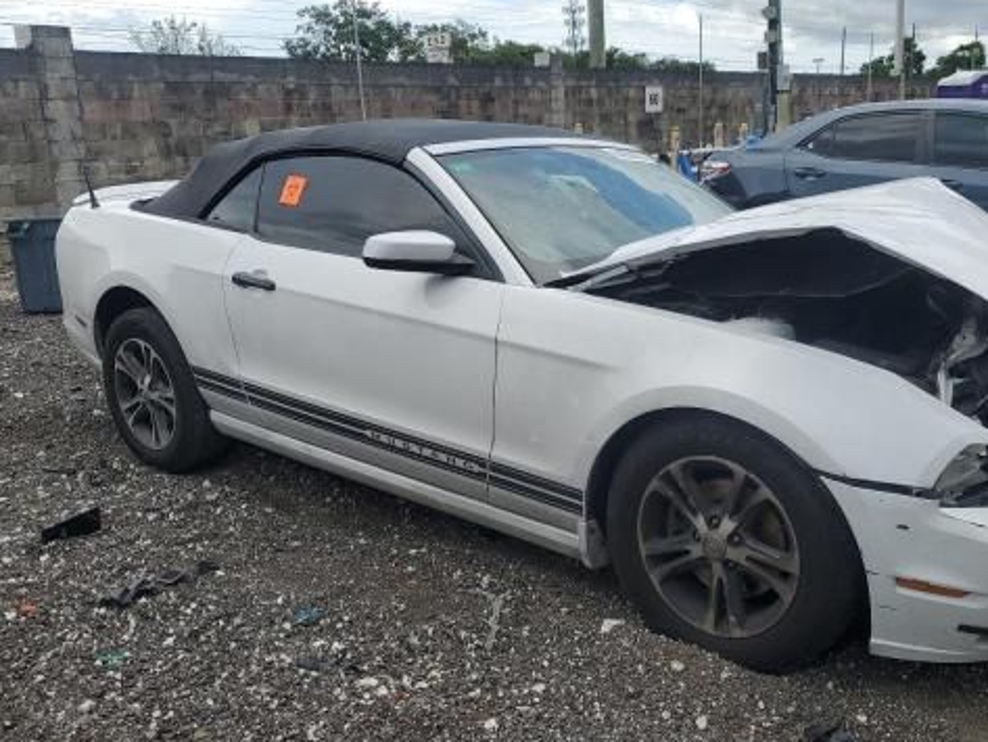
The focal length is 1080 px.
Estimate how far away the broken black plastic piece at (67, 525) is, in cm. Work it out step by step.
Edges: (39, 540), (101, 516)
True size ~ 24.8 cm
Size in the image = sqrt((101 - 39)**2 + (540 - 516)**2) = 66 px
Depth = focal length * true size / size in the image = 1080 * 24.8 / 66 = 405.8 cm
